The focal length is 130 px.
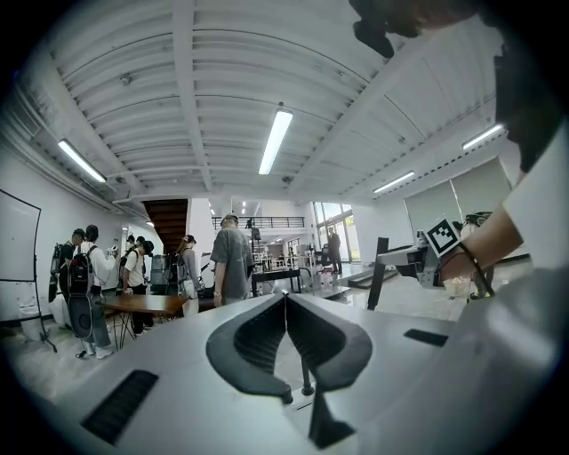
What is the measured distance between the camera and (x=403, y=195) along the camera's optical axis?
11.404 ft

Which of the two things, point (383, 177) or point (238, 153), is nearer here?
point (238, 153)

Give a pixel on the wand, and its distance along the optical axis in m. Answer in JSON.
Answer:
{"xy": [376, 272], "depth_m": 0.288}

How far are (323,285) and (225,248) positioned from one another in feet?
8.38

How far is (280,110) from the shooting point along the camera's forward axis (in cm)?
108.7

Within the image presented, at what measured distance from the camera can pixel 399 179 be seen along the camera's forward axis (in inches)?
90.90

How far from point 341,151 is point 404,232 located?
3.72 meters

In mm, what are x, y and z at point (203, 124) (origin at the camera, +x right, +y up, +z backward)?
(-1017, 1373, -1353)

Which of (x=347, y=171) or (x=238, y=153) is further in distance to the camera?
(x=347, y=171)

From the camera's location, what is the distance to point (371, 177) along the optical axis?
2922 millimetres

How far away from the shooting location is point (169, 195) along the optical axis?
96.76 inches

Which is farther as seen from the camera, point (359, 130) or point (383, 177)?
point (383, 177)

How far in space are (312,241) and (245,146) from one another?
13.938 feet

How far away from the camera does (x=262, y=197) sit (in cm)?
321.4

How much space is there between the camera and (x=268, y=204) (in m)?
5.18

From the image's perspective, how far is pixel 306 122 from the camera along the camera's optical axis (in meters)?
1.52

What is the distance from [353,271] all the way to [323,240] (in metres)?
1.73

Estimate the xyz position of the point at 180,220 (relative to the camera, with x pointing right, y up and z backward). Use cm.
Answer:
(-287.7, 21.8, -331.4)
